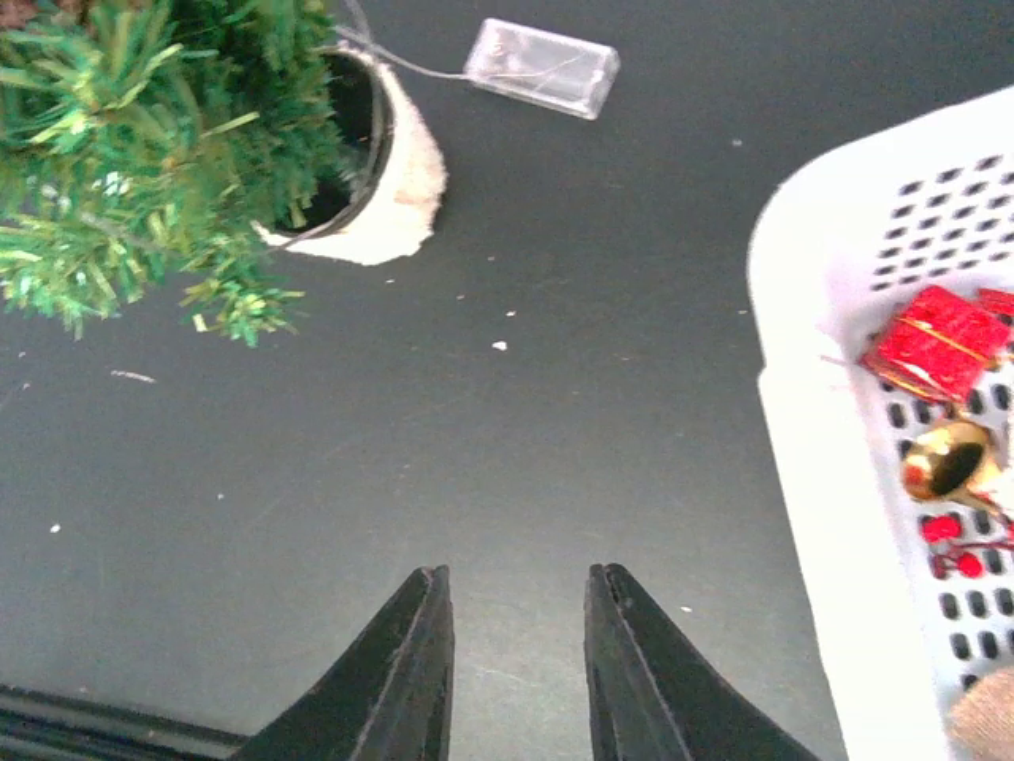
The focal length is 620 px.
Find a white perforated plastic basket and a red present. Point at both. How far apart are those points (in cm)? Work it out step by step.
White perforated plastic basket: at (903, 210), depth ~ 20.4 cm
Red present: at (935, 349), depth ~ 22.8 cm
Gap in the image plane ~ 5.3 cm
Depth gap = 22.8 - 20.4 = 2.4 cm
Straight-line distance = sqrt(gap in the image plane**2 + depth gap**2) = sqrt(5.3**2 + 2.4**2) = 5.8 cm
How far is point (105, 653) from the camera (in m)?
0.425
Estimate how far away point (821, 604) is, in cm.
18.0
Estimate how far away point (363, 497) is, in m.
0.359
